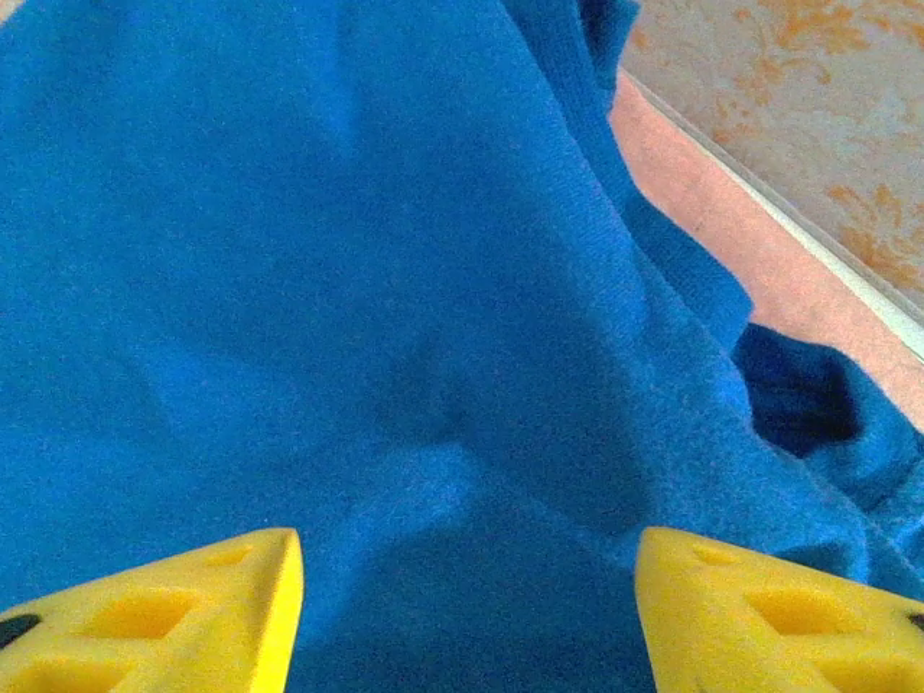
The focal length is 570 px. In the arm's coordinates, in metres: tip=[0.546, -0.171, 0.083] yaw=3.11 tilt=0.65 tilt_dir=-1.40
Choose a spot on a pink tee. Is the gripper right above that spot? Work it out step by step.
Pink tee: pixel (722, 223)
Going straight down, the gripper lands at: (490, 527)
Error right in the picture: about 0.060 m
Error up in the picture: about 0.074 m
Picture right, in the arm's axes = (cos(yaw), sin(yaw)) = (cos(3.11), sin(3.11)) = (-1.000, 0.032)
Picture up, in the arm's axes = (-sin(yaw), cos(yaw)) = (-0.032, -1.000)
Move = error right * picture right + error up * picture up = 0.060 * (-1.000, 0.032) + 0.074 * (-0.032, -1.000) = (-0.062, -0.072) m
New position = tip + move = (0.546, -0.171) + (-0.062, -0.072) = (0.484, -0.243) m
Length of the move = sqrt((-0.062)^2 + (-0.072)^2) = 0.095 m
Lined up (within 0.02 m)? 0.095 >= 0.02, so no
